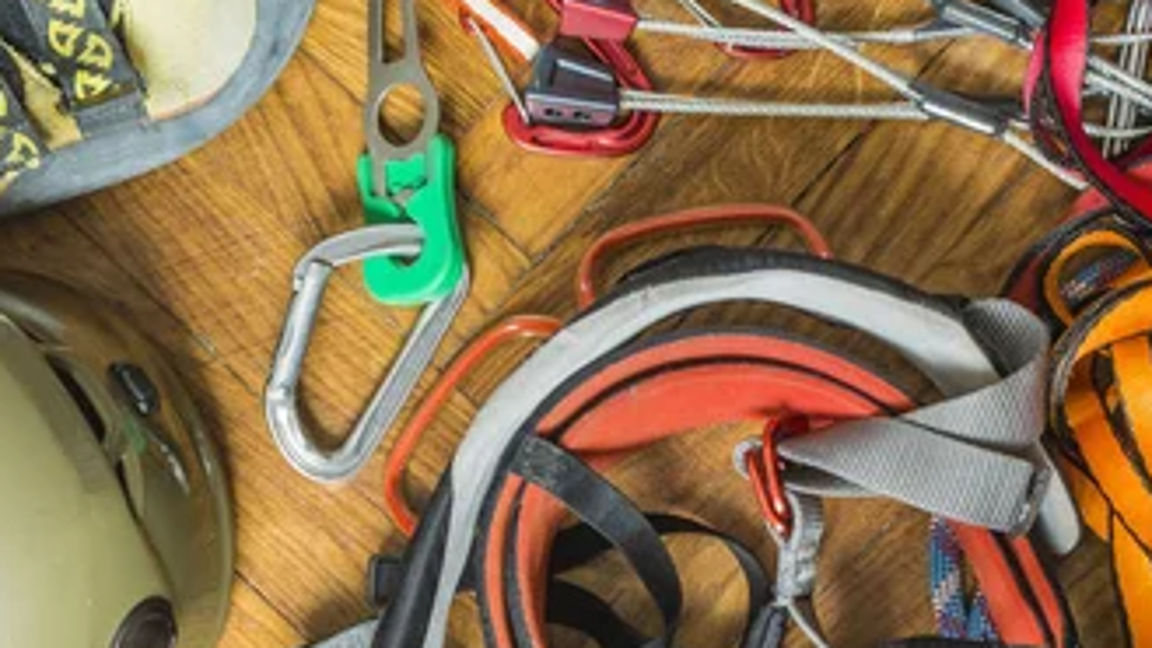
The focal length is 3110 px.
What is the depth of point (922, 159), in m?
1.194
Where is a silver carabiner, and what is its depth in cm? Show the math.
Location: (302, 334)
Edge pixels: (309, 478), (393, 225)
Apparent size = √((393 - 309)² + (478 - 225)²) = 267 px
Real size ≈ 9.9 cm
Distance from the camera = focal length · real size / apparent size = 3110 · 9.9 / 267 = 115.3 cm
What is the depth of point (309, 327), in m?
1.167
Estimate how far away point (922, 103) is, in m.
1.164
